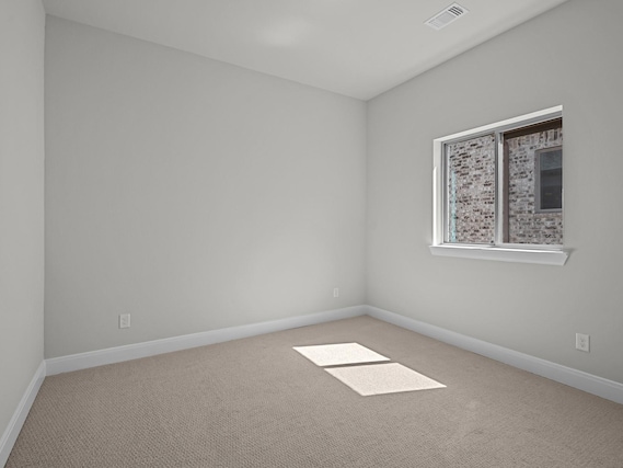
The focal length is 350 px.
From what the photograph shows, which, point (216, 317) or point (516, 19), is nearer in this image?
point (516, 19)

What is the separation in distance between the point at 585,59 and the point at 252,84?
2.84m

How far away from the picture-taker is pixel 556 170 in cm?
279

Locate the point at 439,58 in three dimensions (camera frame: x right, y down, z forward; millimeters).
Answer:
(1246, -1703, 3362)

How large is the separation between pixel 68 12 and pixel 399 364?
3793 mm

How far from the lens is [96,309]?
9.46 feet

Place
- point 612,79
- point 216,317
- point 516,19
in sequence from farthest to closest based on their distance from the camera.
1. point 216,317
2. point 516,19
3. point 612,79

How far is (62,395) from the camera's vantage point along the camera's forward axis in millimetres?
2381

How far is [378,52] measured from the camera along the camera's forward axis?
3.26 meters

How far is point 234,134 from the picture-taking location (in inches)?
139

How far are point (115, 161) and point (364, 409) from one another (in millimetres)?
2728

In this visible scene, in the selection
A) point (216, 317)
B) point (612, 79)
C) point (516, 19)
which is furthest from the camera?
point (216, 317)

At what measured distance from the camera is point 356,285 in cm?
448

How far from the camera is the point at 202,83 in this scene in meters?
3.35

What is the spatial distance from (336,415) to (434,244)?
7.01 feet

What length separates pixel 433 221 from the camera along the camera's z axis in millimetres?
3614

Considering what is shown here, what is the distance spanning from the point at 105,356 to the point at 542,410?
10.6 ft

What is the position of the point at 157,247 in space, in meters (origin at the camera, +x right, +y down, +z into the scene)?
(-1.38, 0.12, 3.14)

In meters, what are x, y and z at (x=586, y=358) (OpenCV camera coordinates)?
(1.93, 0.88, 2.42)

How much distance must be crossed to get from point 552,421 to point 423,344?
4.55 ft

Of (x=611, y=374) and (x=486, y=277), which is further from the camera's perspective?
(x=486, y=277)

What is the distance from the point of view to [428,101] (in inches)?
142

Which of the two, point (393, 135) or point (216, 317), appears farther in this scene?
point (393, 135)
